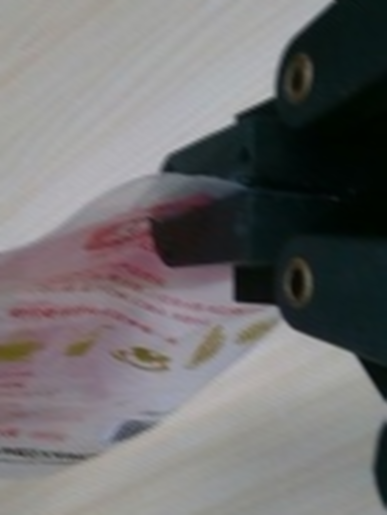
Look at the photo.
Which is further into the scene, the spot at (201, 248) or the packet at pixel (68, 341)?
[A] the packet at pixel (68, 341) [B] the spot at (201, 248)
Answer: [A]
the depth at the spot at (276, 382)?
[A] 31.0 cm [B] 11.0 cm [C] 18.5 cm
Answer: [A]
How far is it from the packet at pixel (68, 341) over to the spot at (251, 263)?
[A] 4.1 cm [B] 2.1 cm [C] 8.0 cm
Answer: [C]
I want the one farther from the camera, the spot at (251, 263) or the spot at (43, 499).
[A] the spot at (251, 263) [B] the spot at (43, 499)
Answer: [B]
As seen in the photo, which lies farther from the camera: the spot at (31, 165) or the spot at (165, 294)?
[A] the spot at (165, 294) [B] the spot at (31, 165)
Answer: [B]
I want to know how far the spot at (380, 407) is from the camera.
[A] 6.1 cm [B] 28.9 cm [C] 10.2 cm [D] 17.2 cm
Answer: [B]
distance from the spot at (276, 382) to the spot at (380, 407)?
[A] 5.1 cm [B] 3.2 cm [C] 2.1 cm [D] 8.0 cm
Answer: [A]
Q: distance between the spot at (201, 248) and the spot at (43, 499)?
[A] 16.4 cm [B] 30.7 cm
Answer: [B]
